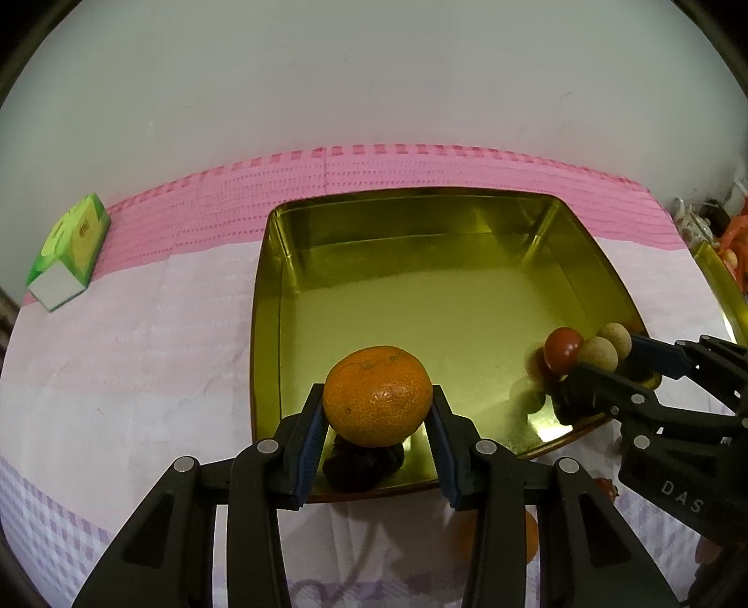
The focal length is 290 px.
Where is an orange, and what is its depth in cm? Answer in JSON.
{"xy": [377, 391], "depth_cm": 9.3}
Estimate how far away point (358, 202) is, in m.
0.187
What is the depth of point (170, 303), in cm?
19.1
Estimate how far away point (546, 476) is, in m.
0.063
